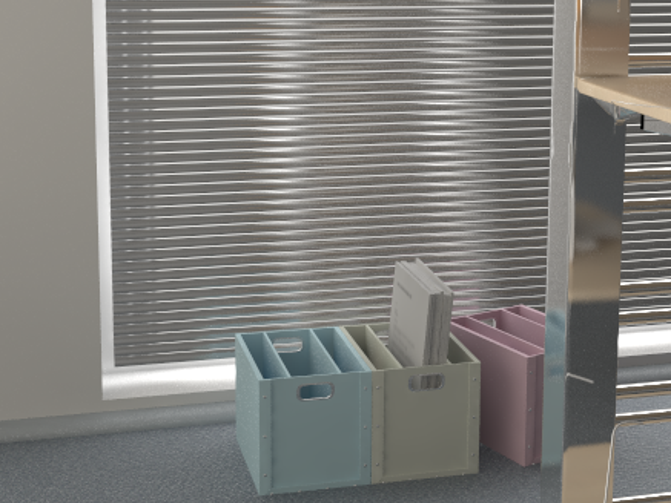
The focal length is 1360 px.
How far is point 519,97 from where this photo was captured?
2.61 meters

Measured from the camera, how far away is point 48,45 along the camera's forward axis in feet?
7.63

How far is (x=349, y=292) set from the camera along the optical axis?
8.64 ft

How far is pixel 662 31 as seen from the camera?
2646 mm

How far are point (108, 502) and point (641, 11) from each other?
135 centimetres

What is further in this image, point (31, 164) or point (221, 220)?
point (221, 220)

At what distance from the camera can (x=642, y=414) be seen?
1807 millimetres

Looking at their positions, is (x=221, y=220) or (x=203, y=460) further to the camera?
(x=221, y=220)

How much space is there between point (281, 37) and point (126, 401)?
72 cm

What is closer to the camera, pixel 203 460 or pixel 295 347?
pixel 203 460

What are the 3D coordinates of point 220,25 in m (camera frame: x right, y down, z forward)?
(-0.21, -0.41, 2.45)

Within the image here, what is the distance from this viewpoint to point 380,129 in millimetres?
2564

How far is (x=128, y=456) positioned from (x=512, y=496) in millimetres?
660

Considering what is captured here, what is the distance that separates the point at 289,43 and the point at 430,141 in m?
0.33

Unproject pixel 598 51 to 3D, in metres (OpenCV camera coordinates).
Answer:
(0.32, -0.24, 1.64)

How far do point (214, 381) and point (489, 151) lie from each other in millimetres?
682

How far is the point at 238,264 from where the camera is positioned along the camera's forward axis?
257 centimetres

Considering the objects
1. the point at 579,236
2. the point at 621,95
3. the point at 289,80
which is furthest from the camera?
the point at 289,80

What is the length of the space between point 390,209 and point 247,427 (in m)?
0.53

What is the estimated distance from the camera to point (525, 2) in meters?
2.57

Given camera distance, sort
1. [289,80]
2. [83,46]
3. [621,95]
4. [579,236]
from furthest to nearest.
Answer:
1. [289,80]
2. [83,46]
3. [579,236]
4. [621,95]

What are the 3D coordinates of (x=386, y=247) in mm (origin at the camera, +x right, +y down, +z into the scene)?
(98, -8, 2629)

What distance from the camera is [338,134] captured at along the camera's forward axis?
255cm
